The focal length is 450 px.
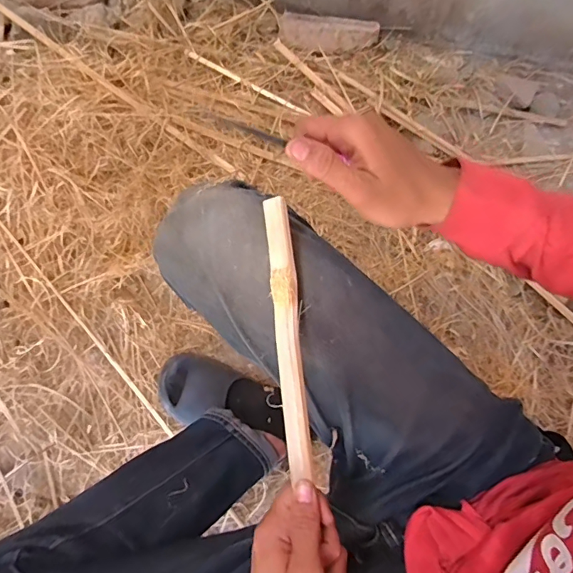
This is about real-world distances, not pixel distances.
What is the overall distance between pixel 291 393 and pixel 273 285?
0.090m

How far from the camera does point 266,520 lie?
35.7 centimetres

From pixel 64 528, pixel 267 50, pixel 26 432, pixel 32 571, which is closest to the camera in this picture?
pixel 32 571

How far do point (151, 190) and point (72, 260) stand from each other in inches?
7.76

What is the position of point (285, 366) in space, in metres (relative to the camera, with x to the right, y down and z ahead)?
(-0.001, 0.065, 0.368)

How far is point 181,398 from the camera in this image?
77.8cm

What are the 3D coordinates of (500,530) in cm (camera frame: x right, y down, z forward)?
(17.9, 20.4, 37.5)

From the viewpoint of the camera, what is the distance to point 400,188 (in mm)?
335

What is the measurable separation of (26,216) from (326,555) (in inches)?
31.19

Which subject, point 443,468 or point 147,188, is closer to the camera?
point 443,468

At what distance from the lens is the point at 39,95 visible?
850 millimetres

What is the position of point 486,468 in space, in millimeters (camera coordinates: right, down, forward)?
(197, 179, 442)

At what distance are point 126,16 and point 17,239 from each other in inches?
21.86

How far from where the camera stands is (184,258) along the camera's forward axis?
0.385 m

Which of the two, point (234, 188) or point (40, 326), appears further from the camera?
point (40, 326)

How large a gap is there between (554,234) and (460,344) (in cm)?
47.4

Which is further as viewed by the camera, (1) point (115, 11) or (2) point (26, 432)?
(1) point (115, 11)

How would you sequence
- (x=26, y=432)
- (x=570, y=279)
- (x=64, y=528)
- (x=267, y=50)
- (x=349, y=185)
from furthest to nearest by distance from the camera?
(x=267, y=50), (x=26, y=432), (x=64, y=528), (x=570, y=279), (x=349, y=185)

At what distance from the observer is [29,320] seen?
821mm

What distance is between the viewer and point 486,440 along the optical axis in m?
0.437

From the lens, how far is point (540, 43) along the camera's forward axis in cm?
90.0

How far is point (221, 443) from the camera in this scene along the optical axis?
60.3 centimetres

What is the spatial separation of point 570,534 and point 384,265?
567 millimetres
